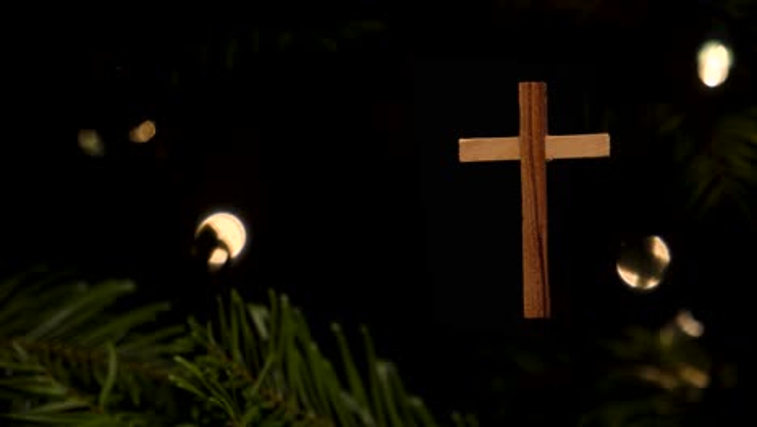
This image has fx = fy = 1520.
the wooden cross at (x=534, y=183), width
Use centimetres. About 5.0 centimetres
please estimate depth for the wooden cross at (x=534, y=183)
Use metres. About 0.529 metres
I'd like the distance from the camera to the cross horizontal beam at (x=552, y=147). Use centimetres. About 52.0 centimetres
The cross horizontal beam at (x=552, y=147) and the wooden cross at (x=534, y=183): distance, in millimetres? About 16 millimetres
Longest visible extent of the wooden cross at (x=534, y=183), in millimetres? About 80 millimetres
